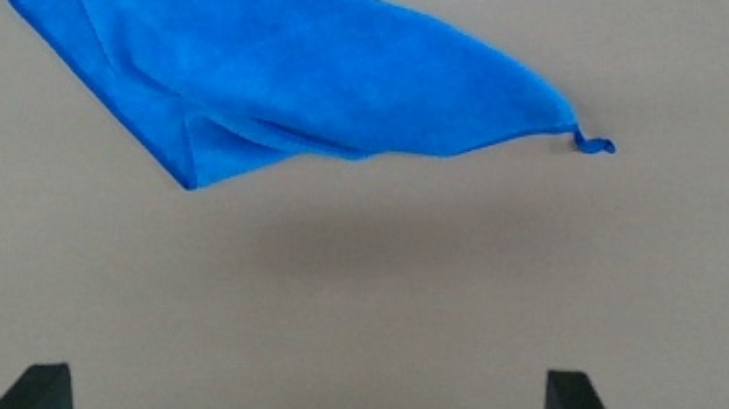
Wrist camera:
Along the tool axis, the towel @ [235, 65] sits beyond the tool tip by thirty-seven centimetres.
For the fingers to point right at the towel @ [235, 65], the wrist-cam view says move up.
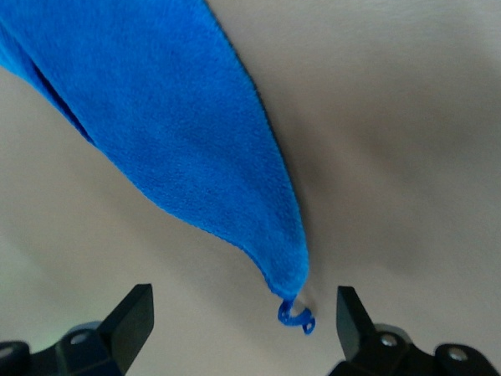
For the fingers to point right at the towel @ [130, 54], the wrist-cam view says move up.
